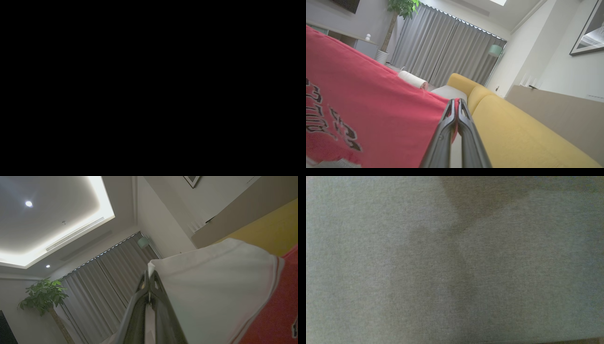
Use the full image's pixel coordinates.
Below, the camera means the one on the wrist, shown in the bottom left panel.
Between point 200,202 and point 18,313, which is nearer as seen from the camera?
point 200,202

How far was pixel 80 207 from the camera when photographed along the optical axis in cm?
216.8

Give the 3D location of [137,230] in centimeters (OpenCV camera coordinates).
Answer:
(-35.5, -90.2, 360.4)

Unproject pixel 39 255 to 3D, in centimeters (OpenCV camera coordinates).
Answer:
(-225.8, -9.7, 237.3)

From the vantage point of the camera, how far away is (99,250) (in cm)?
335.5

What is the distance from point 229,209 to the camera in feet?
3.228

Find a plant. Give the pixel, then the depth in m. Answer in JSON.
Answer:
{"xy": [43, 295], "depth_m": 2.251}

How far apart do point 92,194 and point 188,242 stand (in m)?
1.832

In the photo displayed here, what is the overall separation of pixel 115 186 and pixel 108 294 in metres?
2.541

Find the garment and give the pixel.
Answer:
(212, 300)

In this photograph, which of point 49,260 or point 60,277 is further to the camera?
point 60,277

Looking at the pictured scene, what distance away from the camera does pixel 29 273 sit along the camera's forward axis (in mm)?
2630

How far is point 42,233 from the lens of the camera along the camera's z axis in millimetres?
2119

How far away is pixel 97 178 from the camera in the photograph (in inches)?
74.18

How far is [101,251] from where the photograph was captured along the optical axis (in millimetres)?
3355

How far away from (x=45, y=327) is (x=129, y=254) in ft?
8.043

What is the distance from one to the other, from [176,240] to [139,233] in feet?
6.133

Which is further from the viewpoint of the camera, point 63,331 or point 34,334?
point 63,331

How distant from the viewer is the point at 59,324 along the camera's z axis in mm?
2330
